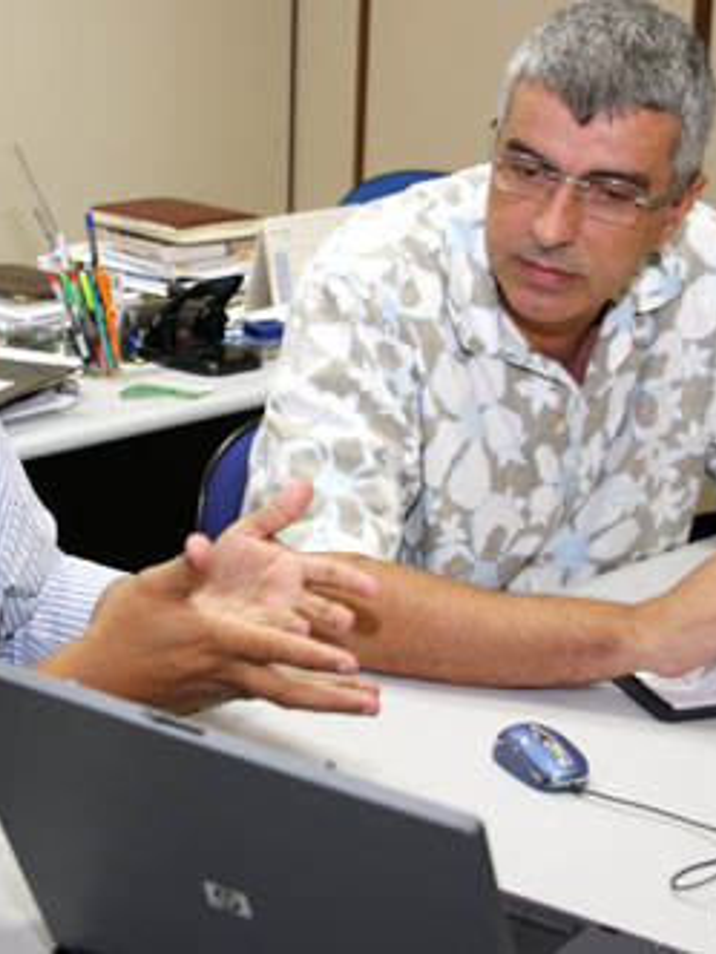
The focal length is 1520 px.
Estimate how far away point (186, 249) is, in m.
3.131
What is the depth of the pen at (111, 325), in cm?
271.9
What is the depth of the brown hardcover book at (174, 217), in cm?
314.0
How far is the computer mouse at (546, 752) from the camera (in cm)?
134.4
